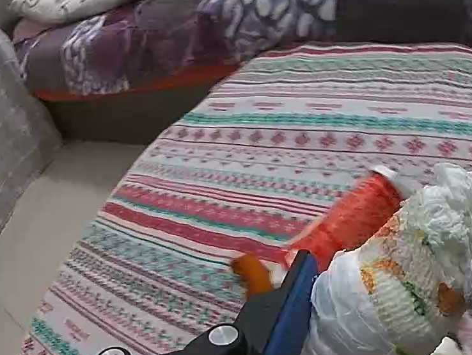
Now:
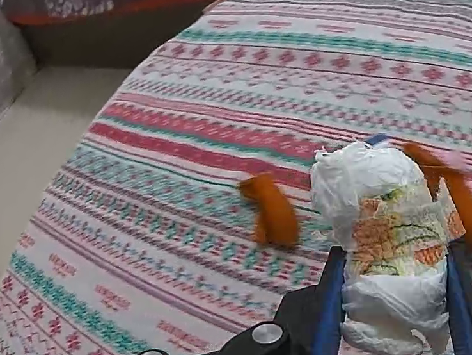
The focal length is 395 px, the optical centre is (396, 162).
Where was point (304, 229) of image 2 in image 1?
hidden
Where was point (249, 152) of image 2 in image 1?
[242, 231]
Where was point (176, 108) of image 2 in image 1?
[179, 190]
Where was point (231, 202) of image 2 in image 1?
[225, 278]
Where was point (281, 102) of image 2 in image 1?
[271, 182]
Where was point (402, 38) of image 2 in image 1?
[386, 111]
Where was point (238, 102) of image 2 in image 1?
[234, 184]
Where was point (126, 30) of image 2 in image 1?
[144, 108]
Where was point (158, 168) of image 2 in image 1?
[162, 247]
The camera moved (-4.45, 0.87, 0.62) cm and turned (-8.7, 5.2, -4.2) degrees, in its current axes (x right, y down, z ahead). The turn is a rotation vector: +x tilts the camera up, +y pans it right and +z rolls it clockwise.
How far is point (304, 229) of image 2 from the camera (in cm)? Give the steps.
Same point in image 1: hidden, so can't triangulate
Depth ≈ 25.9 cm
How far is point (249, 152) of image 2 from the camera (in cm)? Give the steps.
Same point in image 1: (242, 231)
Lens distortion: too large to triangulate
Depth ≈ 29.7 cm
